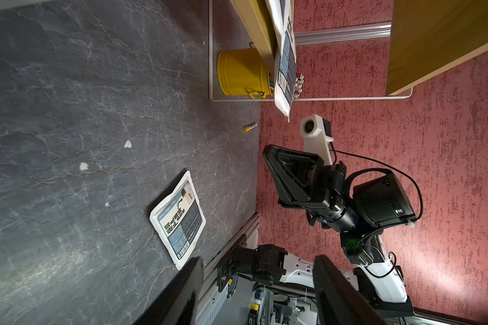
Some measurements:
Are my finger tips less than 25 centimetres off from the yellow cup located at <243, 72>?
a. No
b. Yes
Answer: a.
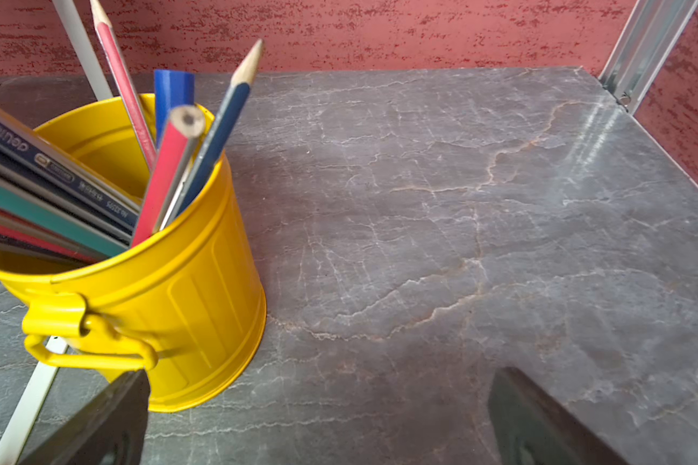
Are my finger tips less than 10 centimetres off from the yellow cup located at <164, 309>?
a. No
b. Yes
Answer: b.
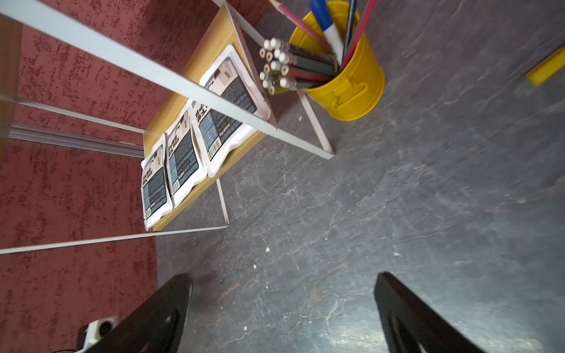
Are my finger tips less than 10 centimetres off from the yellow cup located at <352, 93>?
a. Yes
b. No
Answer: b.
